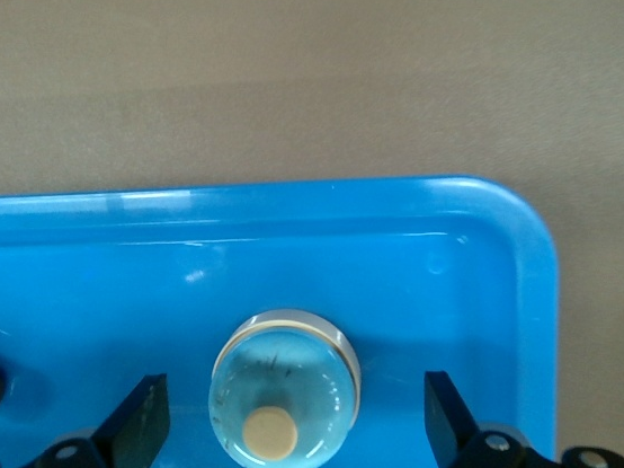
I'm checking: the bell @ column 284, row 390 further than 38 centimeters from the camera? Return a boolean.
False
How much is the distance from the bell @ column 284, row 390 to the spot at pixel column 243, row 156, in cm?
9.8 centimeters
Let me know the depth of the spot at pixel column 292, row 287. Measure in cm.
Somewhere near 19.3 centimeters.
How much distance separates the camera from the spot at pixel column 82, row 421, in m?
Roughly 0.215 meters from the viewpoint.
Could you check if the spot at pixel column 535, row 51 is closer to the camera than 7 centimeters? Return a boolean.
False
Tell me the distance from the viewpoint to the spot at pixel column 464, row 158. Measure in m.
Maybe 0.179 meters.
